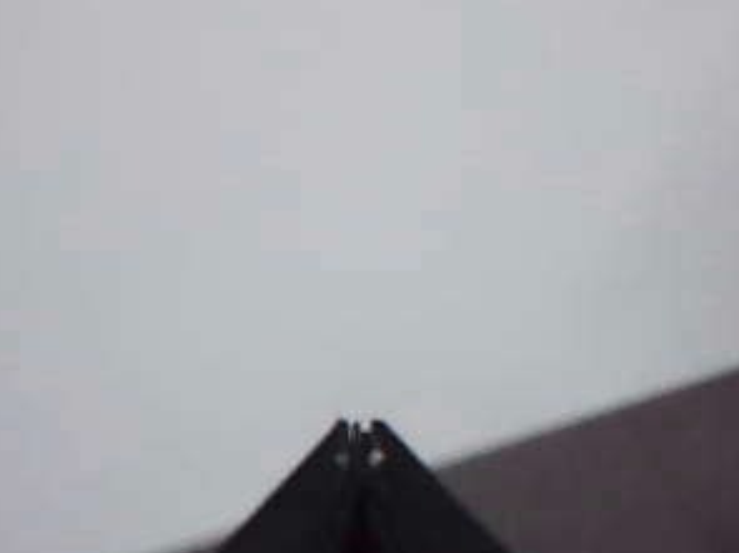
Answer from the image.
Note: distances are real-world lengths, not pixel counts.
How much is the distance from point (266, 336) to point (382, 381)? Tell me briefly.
Estimated: 9.0 centimeters.
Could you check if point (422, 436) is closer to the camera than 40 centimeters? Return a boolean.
False
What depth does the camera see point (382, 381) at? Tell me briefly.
The depth is 82.5 centimeters.
